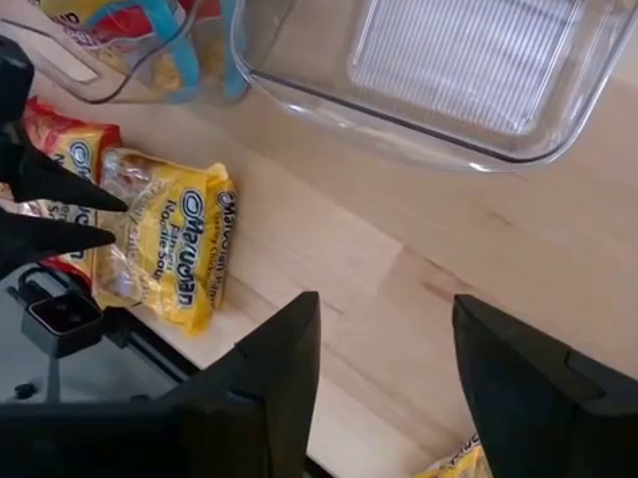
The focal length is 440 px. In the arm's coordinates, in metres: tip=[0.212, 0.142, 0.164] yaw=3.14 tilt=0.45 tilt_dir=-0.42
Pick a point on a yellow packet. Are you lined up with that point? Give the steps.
Yellow packet: at (160, 267)
Spot straight below the gripper: (487, 217)
Gap right in the image ≈ -0.231 m
Gap up in the image ≈ -0.045 m
Image right, in the arm's axes = (cos(yaw), sin(yaw)) = (cos(3.14), sin(3.14)) = (-1.000, 0.002)
Image up, in the arm's axes = (-sin(yaw), cos(yaw)) = (-0.002, -1.000)
Move = gap right × image right + gap up × image up = -0.231 × (-1.000, 0.002) + (-0.045) × (-0.002, -1.000) = (0.231, 0.045) m
New position = tip + move = (0.212, 0.142) + (0.231, 0.045) = (0.443, 0.187) m
Length of the move = √(0.231² + 0.045²) = 0.235 m
Lined up (within 0.02 m)? 0.235 ≥ 0.02, so no
